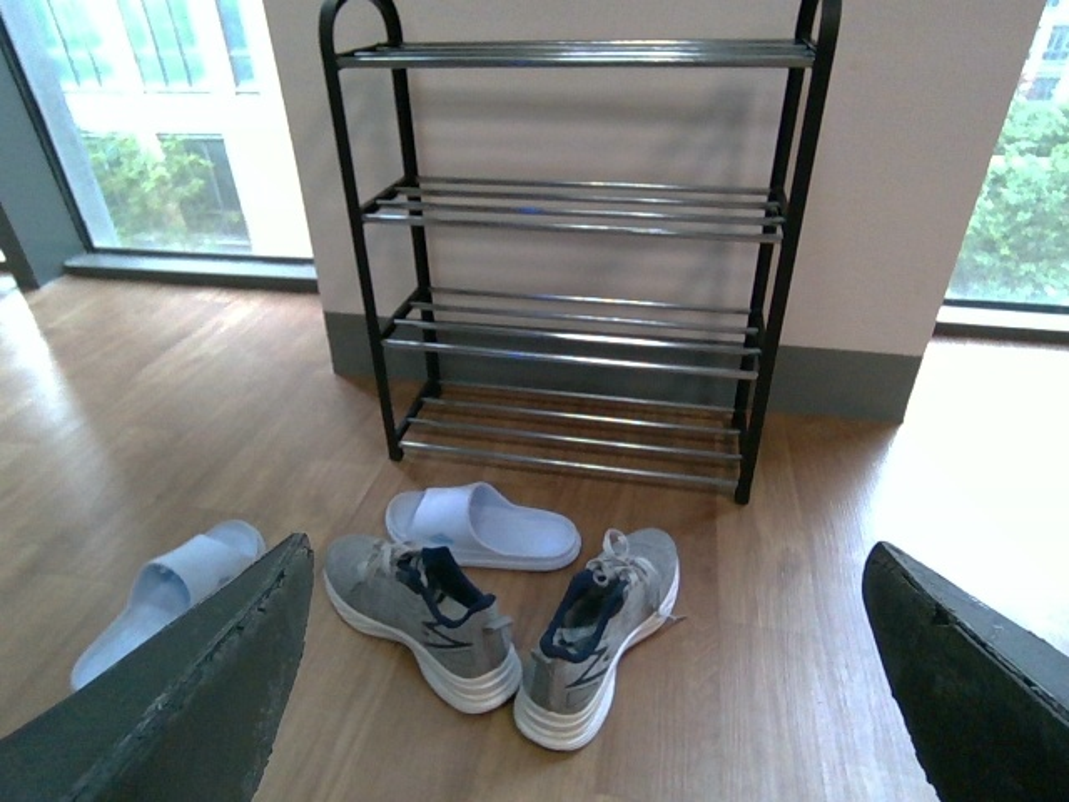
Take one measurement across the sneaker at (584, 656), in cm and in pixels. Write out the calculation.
Actual span ≈ 26.9 cm
Edges: (533, 741), (661, 531)
Span in the image = √((661 - 533)² + (741 - 531)²) = 246 px
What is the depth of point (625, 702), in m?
0.66
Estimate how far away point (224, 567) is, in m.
0.73
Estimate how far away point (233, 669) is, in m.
0.08
